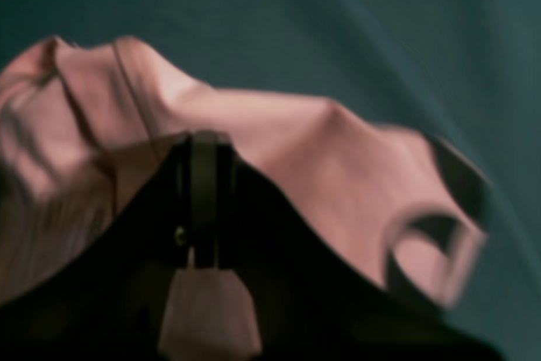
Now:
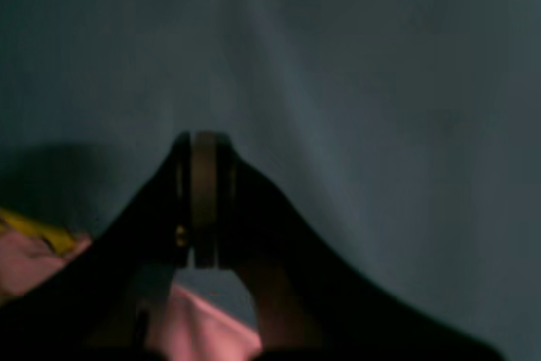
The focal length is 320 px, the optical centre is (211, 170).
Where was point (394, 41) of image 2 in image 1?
out of view
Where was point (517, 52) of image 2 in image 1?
out of view
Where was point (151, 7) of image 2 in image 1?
out of view
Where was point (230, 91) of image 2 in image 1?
out of view
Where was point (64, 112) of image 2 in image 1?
[129, 4]
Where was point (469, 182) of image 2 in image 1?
[496, 35]
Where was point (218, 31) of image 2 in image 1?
out of view
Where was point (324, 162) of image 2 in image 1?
[365, 27]
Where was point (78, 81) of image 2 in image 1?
out of view
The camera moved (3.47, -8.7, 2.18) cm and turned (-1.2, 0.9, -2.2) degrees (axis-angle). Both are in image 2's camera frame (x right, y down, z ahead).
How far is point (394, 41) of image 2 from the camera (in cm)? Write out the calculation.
Match in image 1: out of view, so can't triangulate
Depth ≈ 18.6 cm
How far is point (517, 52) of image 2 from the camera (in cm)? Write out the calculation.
Match in image 1: out of view, so can't triangulate
Depth ≈ 17.4 cm
